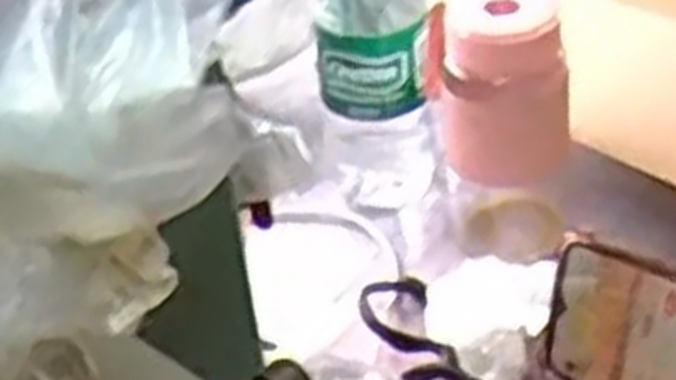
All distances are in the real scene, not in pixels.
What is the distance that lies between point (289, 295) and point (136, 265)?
0.571 meters

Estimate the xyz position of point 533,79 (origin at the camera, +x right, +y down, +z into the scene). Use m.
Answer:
(0.099, -0.057, 0.684)

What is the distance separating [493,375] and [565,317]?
0.047 meters

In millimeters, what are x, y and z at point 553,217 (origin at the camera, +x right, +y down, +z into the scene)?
(118, 15, 738)

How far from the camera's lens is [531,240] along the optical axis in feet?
2.432

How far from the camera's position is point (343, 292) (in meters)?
0.720

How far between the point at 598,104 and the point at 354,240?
0.169 m

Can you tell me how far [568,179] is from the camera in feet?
2.358

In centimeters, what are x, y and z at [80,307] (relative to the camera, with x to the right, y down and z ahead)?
(-3.2, 1.5, 16.7)

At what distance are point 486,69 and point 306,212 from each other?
0.184 meters

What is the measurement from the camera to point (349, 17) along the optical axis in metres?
0.762

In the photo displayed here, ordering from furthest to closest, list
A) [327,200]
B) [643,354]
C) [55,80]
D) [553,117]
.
[327,200], [553,117], [643,354], [55,80]

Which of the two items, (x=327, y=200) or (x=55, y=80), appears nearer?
(x=55, y=80)

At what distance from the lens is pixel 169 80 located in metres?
0.148

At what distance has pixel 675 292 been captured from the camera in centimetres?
60.3

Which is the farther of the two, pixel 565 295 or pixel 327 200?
pixel 327 200

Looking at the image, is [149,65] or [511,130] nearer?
[149,65]

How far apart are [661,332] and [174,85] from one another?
19.80 inches

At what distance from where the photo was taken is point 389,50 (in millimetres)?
745

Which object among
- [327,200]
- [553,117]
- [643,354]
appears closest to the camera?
[643,354]

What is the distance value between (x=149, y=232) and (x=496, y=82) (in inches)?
20.61

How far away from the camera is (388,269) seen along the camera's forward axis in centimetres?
73.8

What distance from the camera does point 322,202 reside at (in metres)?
0.814
